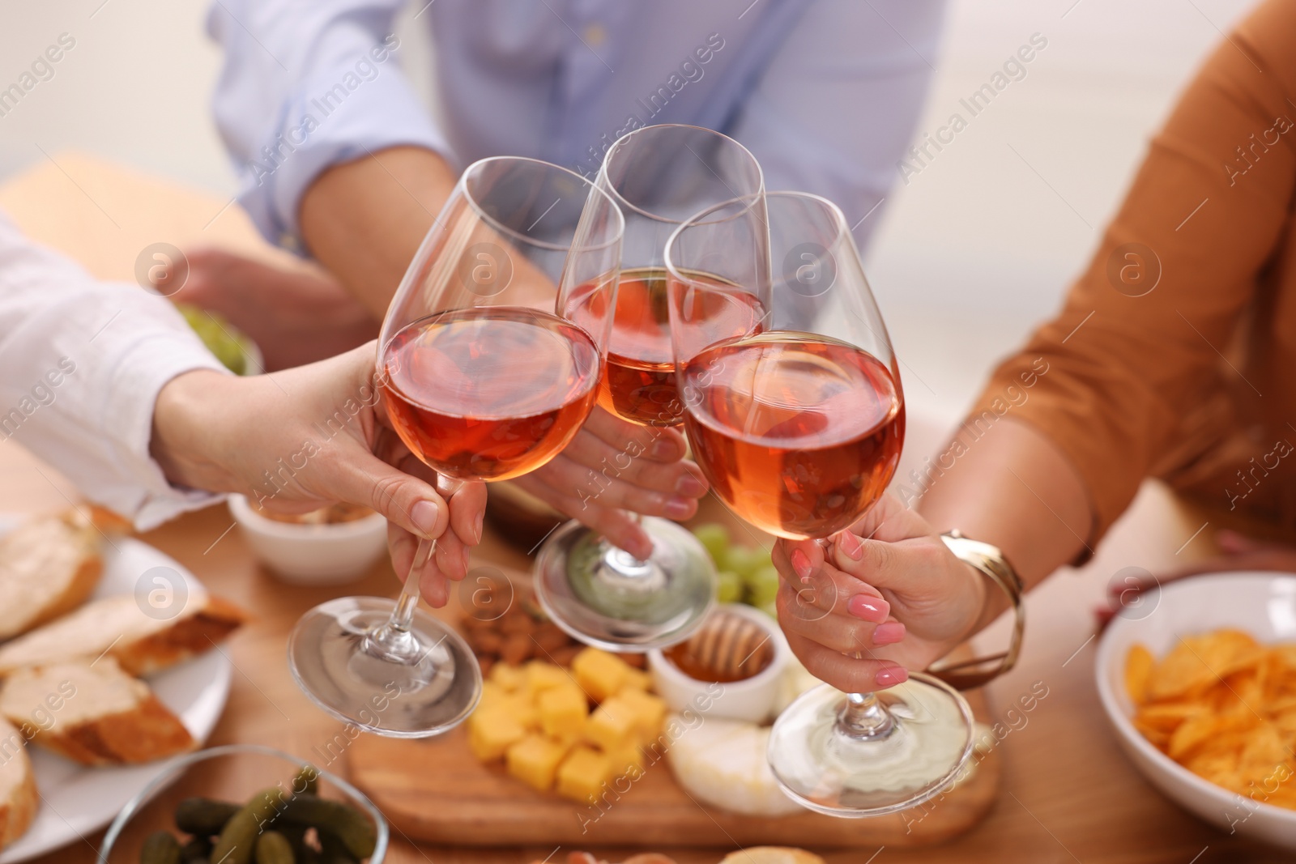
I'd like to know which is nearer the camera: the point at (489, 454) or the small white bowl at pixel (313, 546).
the point at (489, 454)

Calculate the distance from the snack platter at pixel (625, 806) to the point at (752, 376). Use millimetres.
320 millimetres

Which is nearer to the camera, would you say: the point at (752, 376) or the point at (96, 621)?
the point at (752, 376)

